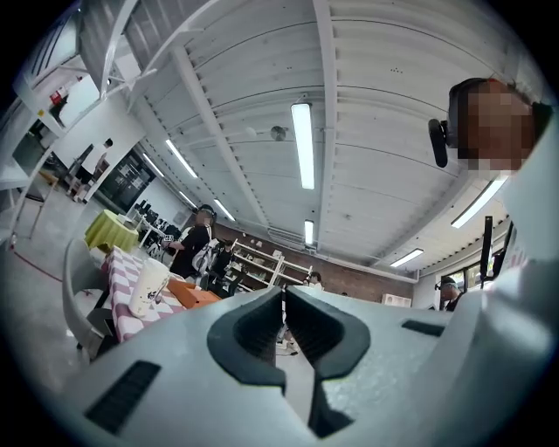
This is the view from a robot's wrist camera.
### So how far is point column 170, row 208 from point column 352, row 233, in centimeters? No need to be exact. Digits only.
681

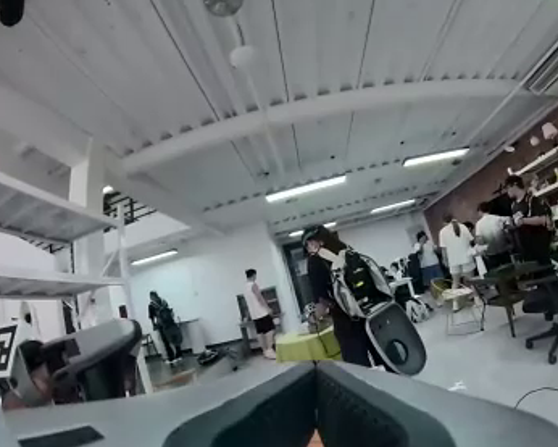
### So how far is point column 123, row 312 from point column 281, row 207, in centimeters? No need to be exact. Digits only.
380

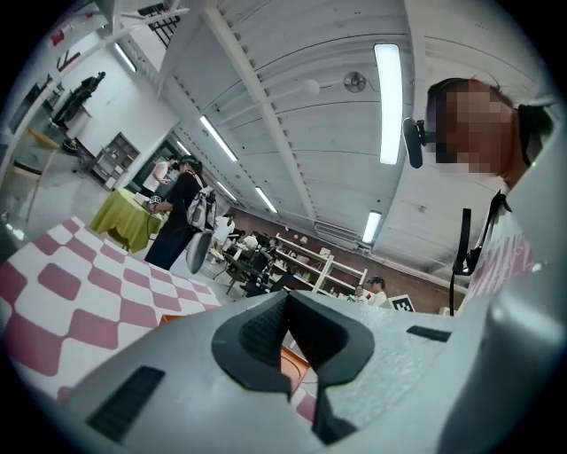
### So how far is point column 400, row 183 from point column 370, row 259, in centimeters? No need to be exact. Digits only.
294

